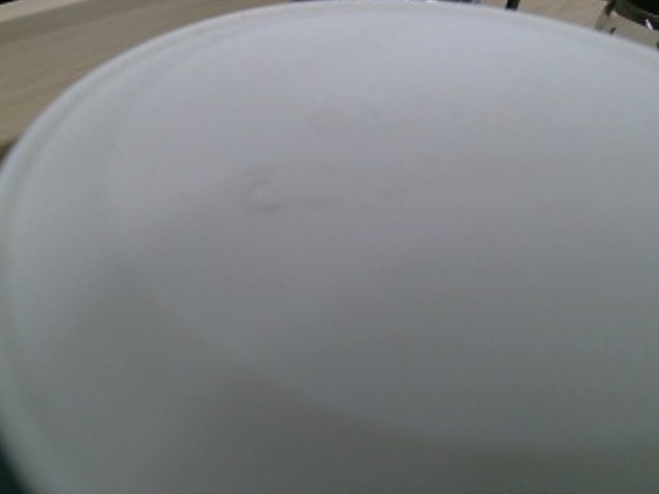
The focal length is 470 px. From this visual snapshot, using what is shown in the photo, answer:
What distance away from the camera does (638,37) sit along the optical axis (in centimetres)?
20.4

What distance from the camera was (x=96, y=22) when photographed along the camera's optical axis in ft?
1.234

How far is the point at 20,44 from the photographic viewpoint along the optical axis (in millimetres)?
344

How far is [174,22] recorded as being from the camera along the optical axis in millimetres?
381

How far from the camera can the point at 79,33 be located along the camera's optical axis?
362mm

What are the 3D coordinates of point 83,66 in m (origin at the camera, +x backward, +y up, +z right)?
(-0.325, 0.130, -0.177)

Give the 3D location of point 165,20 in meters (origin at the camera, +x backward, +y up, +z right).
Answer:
(-0.383, 0.189, -0.137)

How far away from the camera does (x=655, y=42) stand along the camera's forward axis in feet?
0.655

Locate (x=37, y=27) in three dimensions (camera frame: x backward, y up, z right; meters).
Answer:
(-0.368, 0.181, -0.240)

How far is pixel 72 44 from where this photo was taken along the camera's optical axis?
13.68 inches

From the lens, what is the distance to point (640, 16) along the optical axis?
0.201 m

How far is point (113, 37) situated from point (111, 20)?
37 millimetres

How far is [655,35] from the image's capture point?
199 millimetres
